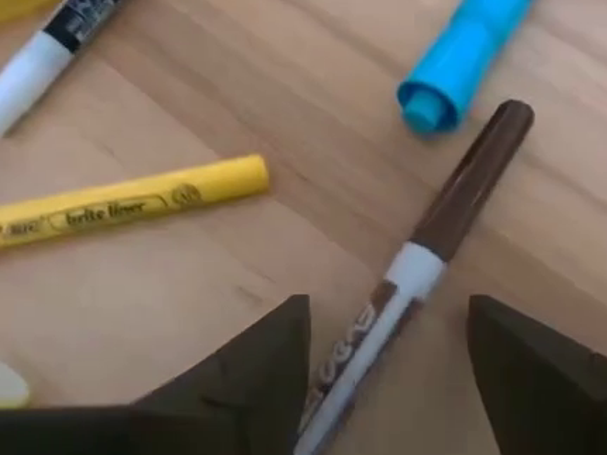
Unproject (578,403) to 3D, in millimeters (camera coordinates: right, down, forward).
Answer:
(39, 25, 61)

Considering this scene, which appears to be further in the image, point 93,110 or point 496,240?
point 93,110

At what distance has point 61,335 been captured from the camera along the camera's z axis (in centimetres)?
11.7

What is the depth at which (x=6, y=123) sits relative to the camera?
13.1cm

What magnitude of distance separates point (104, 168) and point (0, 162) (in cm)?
2.9

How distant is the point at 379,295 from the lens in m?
0.105

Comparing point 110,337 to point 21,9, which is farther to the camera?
point 21,9

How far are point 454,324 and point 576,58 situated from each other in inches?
3.34

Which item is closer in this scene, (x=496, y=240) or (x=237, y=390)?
(x=237, y=390)

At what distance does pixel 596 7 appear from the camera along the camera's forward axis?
0.127 meters

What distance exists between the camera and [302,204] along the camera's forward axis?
4.73 inches

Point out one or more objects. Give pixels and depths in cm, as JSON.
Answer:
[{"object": "brown cap", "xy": [475, 179], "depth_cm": 10.7}, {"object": "blue marker", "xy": [471, 44], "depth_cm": 11.1}]

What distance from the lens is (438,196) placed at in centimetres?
11.0

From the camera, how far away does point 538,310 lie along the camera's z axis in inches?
4.16

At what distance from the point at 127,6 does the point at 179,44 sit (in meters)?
0.021

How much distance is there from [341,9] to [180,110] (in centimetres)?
5.6

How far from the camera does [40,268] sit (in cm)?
12.3

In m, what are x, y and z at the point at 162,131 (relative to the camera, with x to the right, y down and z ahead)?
(-0.038, -0.026, 0.131)
